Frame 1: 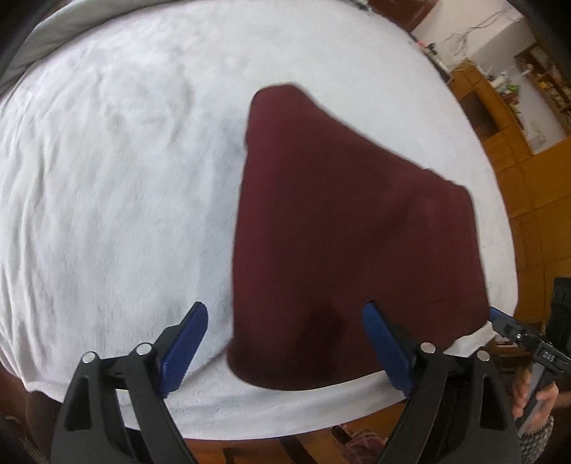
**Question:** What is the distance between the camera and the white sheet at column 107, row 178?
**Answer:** around 14.6 cm

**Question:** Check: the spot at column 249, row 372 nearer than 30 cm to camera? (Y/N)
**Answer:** Y

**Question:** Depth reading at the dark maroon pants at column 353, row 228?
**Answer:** around 17.8 cm

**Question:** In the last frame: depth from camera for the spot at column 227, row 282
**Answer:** around 16.7 cm

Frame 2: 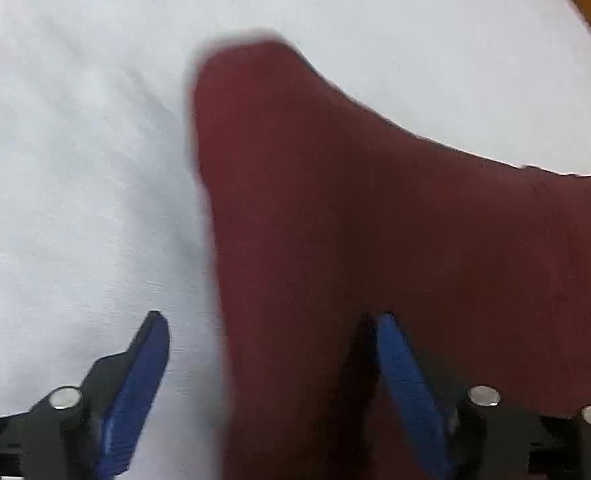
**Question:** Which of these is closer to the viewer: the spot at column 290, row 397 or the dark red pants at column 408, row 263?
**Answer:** the spot at column 290, row 397

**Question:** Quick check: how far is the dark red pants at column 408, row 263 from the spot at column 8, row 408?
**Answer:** around 16.1 cm

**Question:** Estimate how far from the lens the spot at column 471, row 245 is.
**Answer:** around 17.7 cm

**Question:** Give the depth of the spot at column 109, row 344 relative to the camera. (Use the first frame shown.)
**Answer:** around 12.4 cm

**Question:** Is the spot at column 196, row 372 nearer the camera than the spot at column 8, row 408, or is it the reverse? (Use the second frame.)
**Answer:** the spot at column 8, row 408

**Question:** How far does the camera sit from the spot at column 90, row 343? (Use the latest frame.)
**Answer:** around 13.2 cm

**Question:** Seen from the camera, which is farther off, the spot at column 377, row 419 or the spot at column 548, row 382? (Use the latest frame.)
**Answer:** the spot at column 548, row 382

